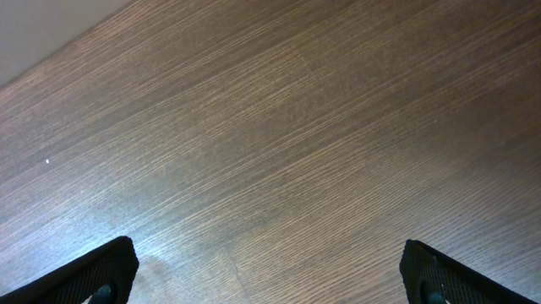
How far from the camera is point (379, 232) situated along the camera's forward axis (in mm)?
267

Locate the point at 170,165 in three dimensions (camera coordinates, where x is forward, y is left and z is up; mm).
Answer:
(291, 104, -15)

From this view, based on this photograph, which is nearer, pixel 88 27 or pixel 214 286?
pixel 214 286

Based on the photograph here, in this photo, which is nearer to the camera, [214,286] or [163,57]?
[214,286]

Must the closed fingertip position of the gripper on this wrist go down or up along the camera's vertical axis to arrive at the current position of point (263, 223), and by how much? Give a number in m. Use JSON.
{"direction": "down", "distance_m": 0.038}

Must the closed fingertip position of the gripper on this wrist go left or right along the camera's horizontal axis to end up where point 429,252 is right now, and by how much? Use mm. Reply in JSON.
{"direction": "right", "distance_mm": 48}

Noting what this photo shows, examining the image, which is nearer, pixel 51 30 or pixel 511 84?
pixel 511 84

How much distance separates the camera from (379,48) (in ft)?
0.922

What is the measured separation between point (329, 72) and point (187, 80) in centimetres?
15.2

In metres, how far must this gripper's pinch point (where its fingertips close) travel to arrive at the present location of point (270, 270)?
0.198

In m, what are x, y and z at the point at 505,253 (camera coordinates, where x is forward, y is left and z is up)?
(0.255, -0.223, -0.097)

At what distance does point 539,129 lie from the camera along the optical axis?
0.857ft

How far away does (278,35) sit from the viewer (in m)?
0.292

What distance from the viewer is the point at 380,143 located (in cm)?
27.3

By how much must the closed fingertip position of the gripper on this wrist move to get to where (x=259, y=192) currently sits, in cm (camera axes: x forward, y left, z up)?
(18.6, 0.8, -0.8)

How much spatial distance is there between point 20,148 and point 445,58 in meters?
0.470

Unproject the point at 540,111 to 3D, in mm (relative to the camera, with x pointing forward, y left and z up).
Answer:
(262, -263, 38)

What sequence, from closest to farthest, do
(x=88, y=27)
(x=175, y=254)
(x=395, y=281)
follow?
(x=395, y=281), (x=175, y=254), (x=88, y=27)

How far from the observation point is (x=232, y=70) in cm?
29.4

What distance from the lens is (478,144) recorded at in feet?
0.869

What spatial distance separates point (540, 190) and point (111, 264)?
1.152ft

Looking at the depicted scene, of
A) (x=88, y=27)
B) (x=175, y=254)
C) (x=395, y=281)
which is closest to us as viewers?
(x=395, y=281)

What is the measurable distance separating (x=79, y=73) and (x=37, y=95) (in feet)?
0.185

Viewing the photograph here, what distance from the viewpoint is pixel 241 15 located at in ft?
0.977

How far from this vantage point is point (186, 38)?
11.86 inches

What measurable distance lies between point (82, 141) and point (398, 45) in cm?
35.5

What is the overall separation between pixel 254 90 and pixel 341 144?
107 mm
